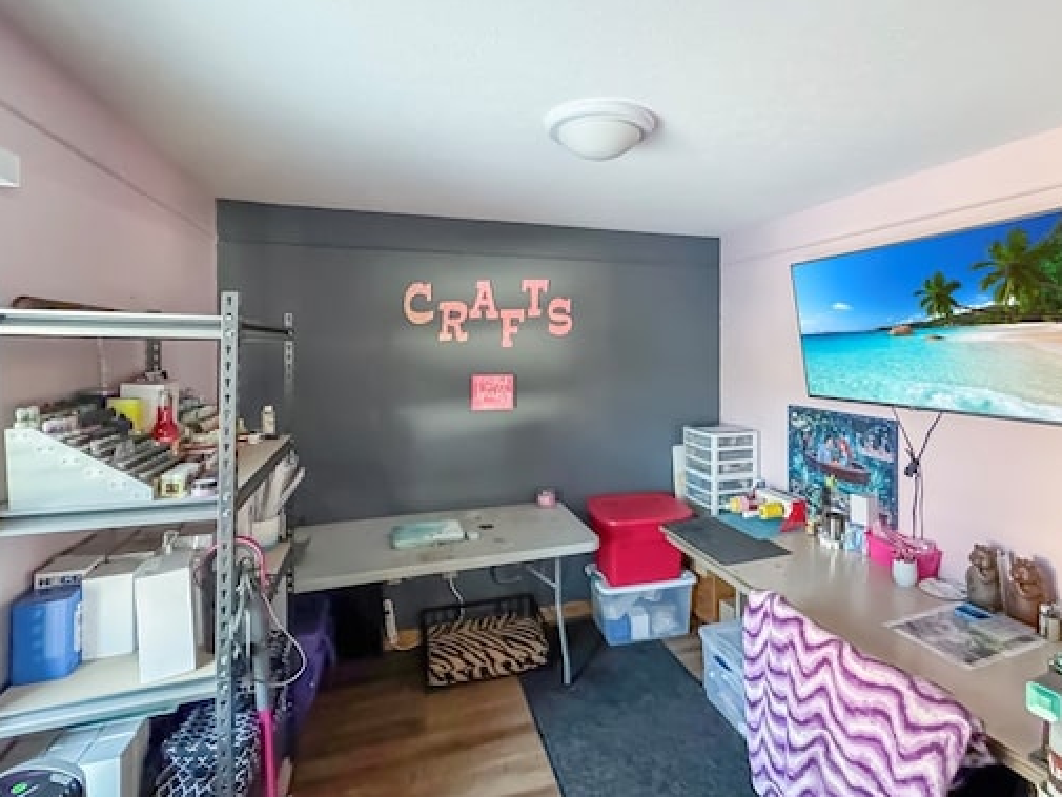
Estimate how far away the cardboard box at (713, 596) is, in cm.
289.3
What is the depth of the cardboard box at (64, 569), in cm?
125.1
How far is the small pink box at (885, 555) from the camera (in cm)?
207.6
